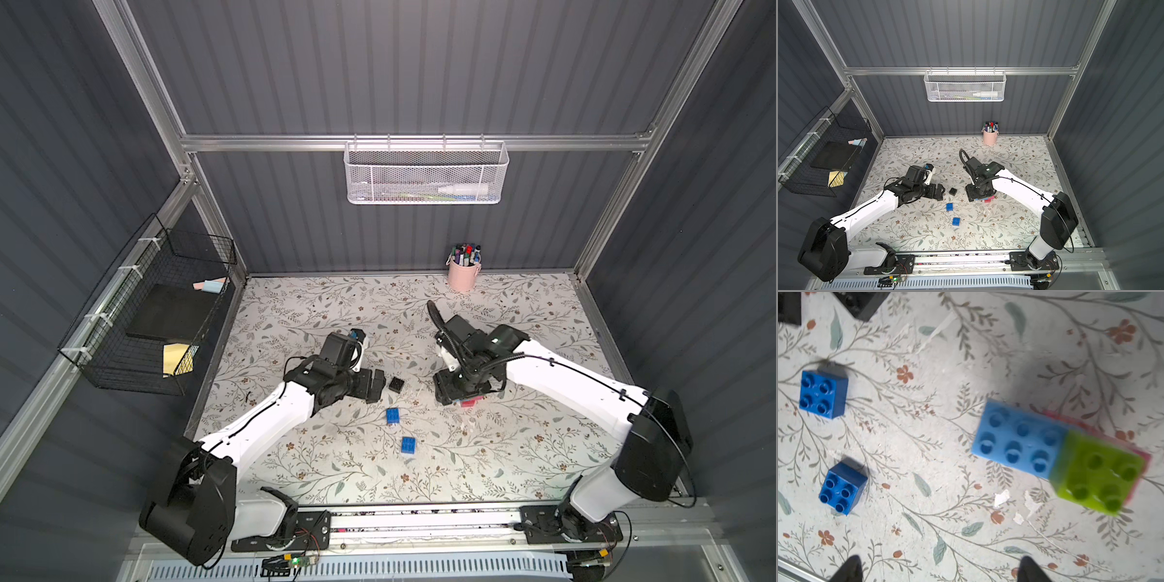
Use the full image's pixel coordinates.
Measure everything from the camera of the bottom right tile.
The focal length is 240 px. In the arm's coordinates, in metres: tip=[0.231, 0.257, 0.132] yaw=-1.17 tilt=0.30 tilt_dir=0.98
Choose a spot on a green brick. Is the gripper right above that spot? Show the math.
Green brick: pixel (1098, 473)
Going straight down, the gripper lands at: (968, 460)
Error right in the image ~ 0.070 m
Error up in the image ~ 0.025 m (measured parallel to the ground, though from here the point appears below the landing spot)
Image right, in the arm's axes = (cos(yaw), sin(yaw)) = (cos(-1.17), sin(-1.17)) = (0.390, -0.921)
Image up, in the arm's axes = (-sin(yaw), cos(yaw)) = (0.921, 0.390)
Move = error right * image right + error up * image up = 0.070 * (0.390, -0.921) + 0.025 * (0.921, 0.390) = (0.050, -0.055) m
Target = tip + move = (0.231, 0.257) + (0.050, -0.055) = (0.281, 0.202) m
Length of the move = sqrt(0.050**2 + (-0.055)**2) = 0.074 m
Lined up (within 0.02 m)? 0.074 >= 0.02, so no
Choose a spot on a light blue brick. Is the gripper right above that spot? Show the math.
Light blue brick: pixel (1019, 442)
Going straight down, the gripper lands at: (968, 460)
Error right in the image ~ 0.033 m
Error up in the image ~ 0.033 m
Image right, in the arm's axes = (cos(yaw), sin(yaw)) = (cos(-1.17), sin(-1.17)) = (0.390, -0.921)
Image up, in the arm's axes = (-sin(yaw), cos(yaw)) = (0.921, 0.390)
Move = error right * image right + error up * image up = 0.033 * (0.390, -0.921) + 0.033 * (0.921, 0.390) = (0.043, -0.018) m
Target = tip + move = (0.231, 0.257) + (0.043, -0.018) = (0.274, 0.239) m
Length of the move = sqrt(0.043**2 + (-0.018)**2) = 0.047 m
Lined up (within 0.02 m)? 0.047 >= 0.02, so no
